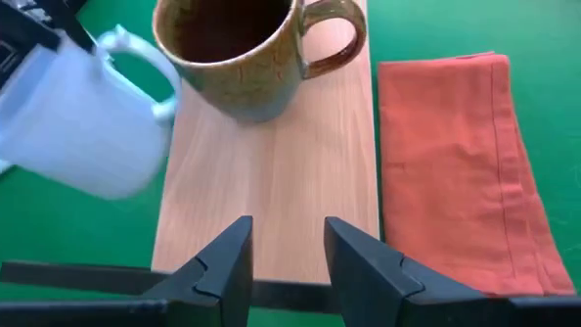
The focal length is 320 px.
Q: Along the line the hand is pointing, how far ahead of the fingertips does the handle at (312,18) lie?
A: 145 millimeters
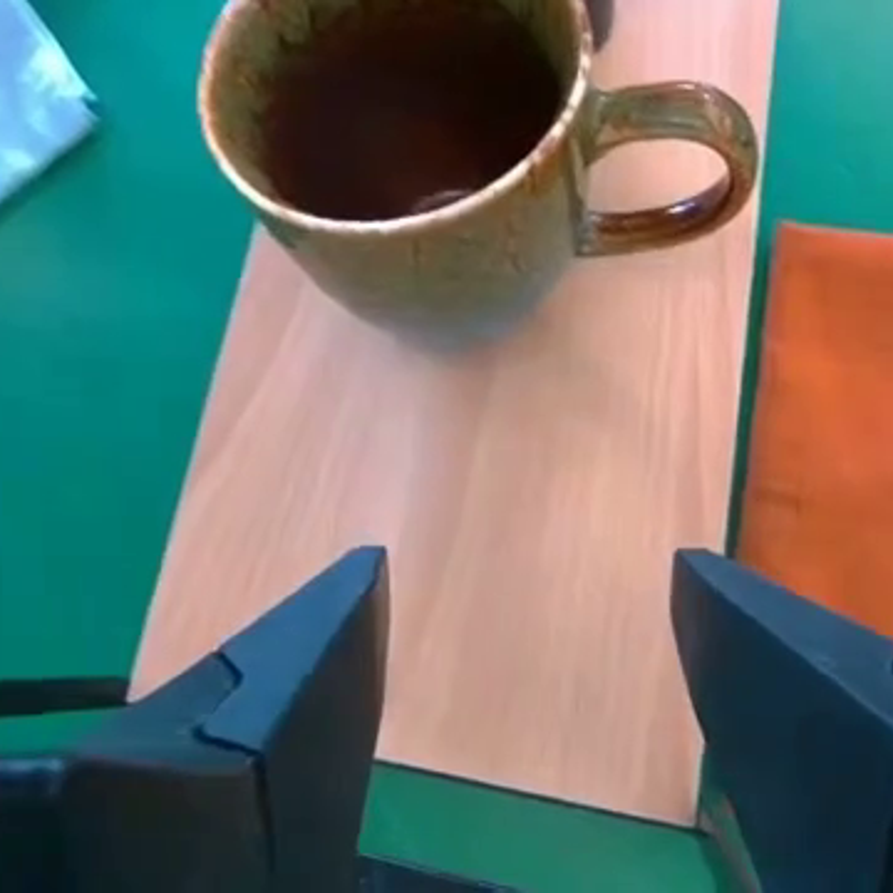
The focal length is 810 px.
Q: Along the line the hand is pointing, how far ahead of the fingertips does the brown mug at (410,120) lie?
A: 183 millimeters
